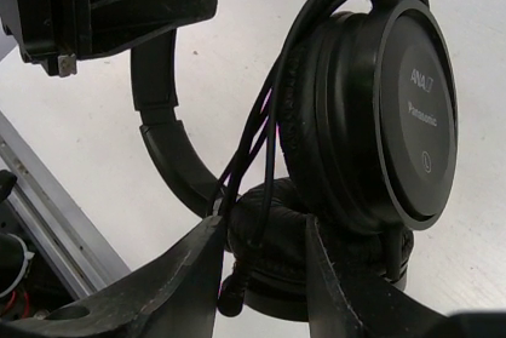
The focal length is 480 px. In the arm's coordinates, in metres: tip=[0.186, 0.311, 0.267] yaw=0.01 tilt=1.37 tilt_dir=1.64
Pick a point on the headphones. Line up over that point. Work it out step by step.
Headphones: at (357, 96)
Going straight down, the gripper lands at: (279, 245)
Gap right in the picture ≈ 0.035 m
Gap up in the picture ≈ 0.025 m
Picture right, in the arm's axes = (cos(yaw), sin(yaw)) = (cos(0.01), sin(0.01)) = (1.000, 0.010)
Picture up, in the arm's axes = (-sin(yaw), cos(yaw)) = (-0.010, 1.000)
Move = gap right × picture right + gap up × picture up = 0.035 × (1.000, 0.010) + 0.025 × (-0.010, 1.000) = (0.035, 0.025) m
New position = tip + move = (0.186, 0.311) + (0.035, 0.025) = (0.221, 0.336) m
Length of the move = √(0.035² + 0.025²) = 0.043 m
Lined up before moving (within 0.02 m)? 0.043 ≥ 0.02, so no
